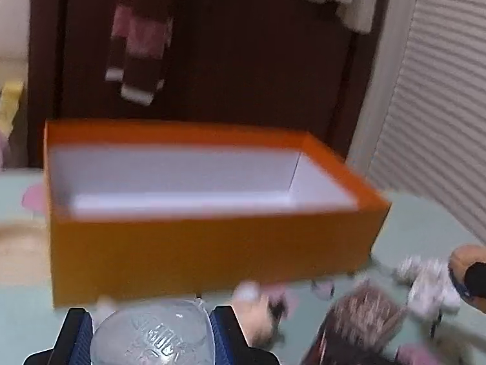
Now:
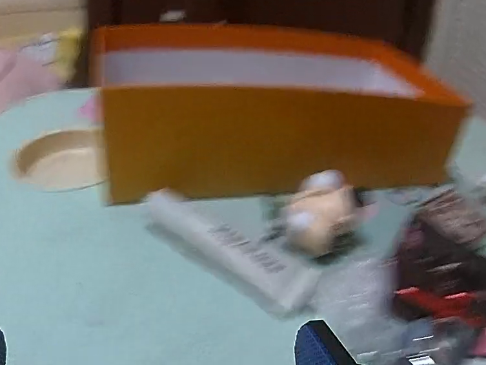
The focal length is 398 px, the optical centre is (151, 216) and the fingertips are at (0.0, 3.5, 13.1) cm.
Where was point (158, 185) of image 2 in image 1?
[98, 292]
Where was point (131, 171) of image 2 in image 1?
[73, 277]
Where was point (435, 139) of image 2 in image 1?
[356, 238]
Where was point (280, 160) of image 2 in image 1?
[210, 268]
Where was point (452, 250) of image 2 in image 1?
[354, 355]
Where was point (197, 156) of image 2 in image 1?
[134, 267]
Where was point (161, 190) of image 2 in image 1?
[101, 297]
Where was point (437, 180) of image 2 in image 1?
[356, 269]
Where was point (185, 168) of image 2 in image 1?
[124, 277]
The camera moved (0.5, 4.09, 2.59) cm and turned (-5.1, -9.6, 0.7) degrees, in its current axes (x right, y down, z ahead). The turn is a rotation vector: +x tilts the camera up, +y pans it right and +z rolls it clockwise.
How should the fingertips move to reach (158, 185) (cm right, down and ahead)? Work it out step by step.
Match in image 1: (98, 292)
Lens distortion: small
Without the rotation = (98, 292) rotated by (5.1, 9.6, -0.7) degrees = (166, 255)
Disparity in y = 255 − 185 = 70 px
Pixels from centre = 255 − 216 = 39 px
Depth = (focal length × move down − pixels from centre × move ahead) / disparity = (398 × 4.09 − 39 × 2.59) / 70 = (1627.82 − 101.01) / 70 = 1526.81 / 70 = 21.8 cm
Right of the camera = (x − centre x) × depth / focal length = (158 − 151) × 21.8 / 398 = 0.4 cm
Down from the camera = (y − centre y) × depth / focal length = (185 − 216) × 21.8 / 398 = -1.7 cm
From the fingertips = (right, down, depth) − fingertips = (0.4, -1.7, 21.8) − (0.0, 3.5, 13.1) = (0.4, -5.2, 8.7) cm
Between the fingers? no
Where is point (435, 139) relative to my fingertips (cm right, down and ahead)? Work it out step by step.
Match in image 1: (356, 238)
Lens distortion: too large to triangulate
Depth ≈ 20.4 cm
Right of the camera ≈ 18.3 cm
Down from the camera ≈ -4.9 cm
From the fingertips = (right, down, depth) − fingertips = (18.3, -4.9, 20.4) − (0.0, 3.5, 13.1) = (18.3, -8.4, 7.3) cm
Between the fingers? no
